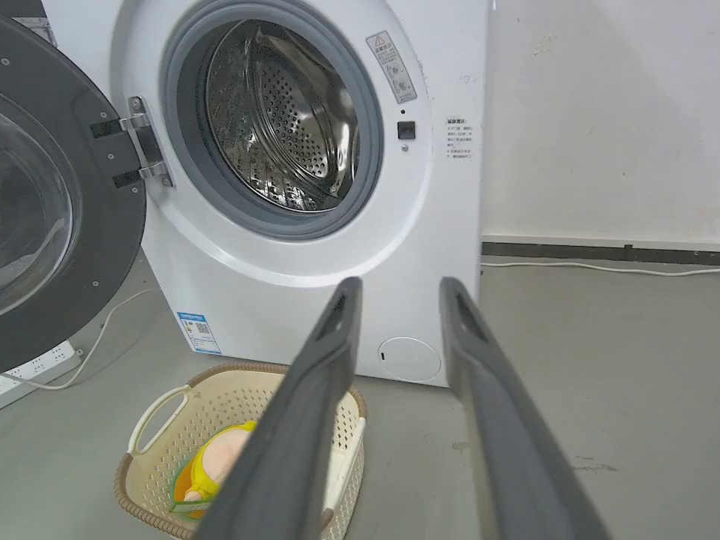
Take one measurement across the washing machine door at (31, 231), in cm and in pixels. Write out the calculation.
True size ≈ 43.1 cm
Endpoints: (31, 29), (31, 360)
Size in pixels = 360 - 29 = 331 px
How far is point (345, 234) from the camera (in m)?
0.567
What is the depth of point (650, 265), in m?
0.986
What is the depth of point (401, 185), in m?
0.503
